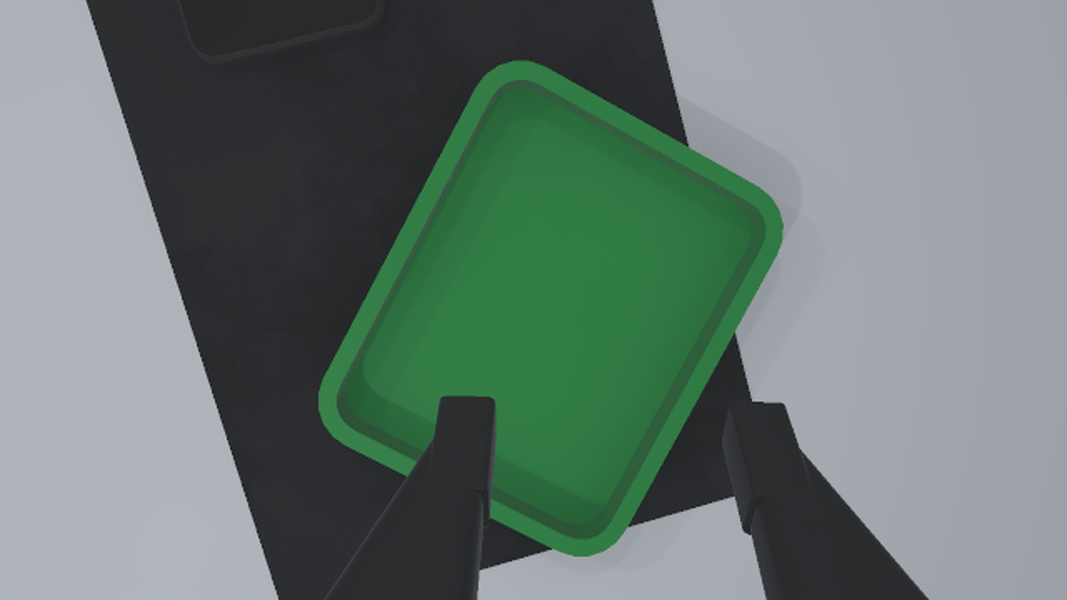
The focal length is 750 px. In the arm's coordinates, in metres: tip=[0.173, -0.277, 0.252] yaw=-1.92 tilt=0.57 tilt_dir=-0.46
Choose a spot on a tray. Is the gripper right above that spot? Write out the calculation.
Tray: pixel (554, 304)
Spot straight below the gripper: (530, 300)
Gap right in the image ≈ 0.010 m
Gap up in the image ≈ -0.002 m
Image right, in the arm's axes = (cos(yaw), sin(yaw)) = (cos(-1.92), sin(-1.92)) = (-0.342, -0.940)
Image up, in the arm's axes = (-sin(yaw), cos(yaw)) = (0.940, -0.342)
Move = gap right × image right + gap up × image up = 0.010 × (-0.342, -0.940) + (-0.002) × (0.940, -0.342) = (-0.005, -0.009) m
Goal = tip + move = (0.173, -0.277) + (-0.005, -0.009) = (0.168, -0.286) m
Length of the move = √((-0.005)² + (-0.009)²) = 0.010 m
Lined up (within 0.02 m)? 0.010 < 0.02, so yes
